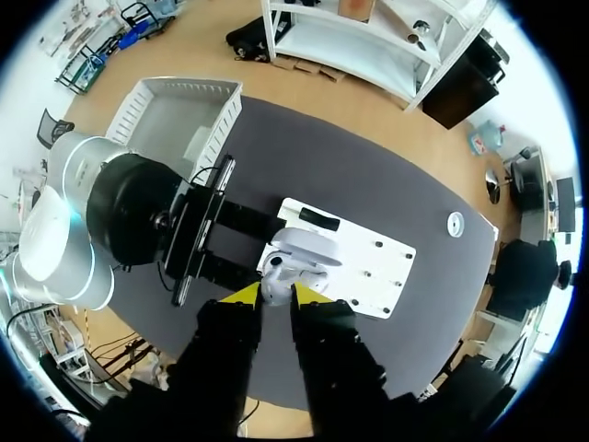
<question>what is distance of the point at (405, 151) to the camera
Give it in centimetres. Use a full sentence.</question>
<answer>The point at (405, 151) lies at roughly 112.2 centimetres from the camera.</answer>
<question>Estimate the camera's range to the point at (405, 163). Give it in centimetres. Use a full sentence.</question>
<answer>In camera coordinates, the point at (405, 163) has a depth of 35.4 centimetres.</answer>
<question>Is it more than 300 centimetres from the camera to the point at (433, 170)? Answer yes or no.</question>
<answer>no</answer>
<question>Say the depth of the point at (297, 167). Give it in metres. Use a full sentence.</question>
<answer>The point at (297, 167) appears at a camera distance of 0.359 metres.</answer>
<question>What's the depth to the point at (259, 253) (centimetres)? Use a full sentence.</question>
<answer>The camera is separated from the point at (259, 253) by 34.8 centimetres.</answer>
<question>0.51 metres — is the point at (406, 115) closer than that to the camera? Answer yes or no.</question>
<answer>no</answer>
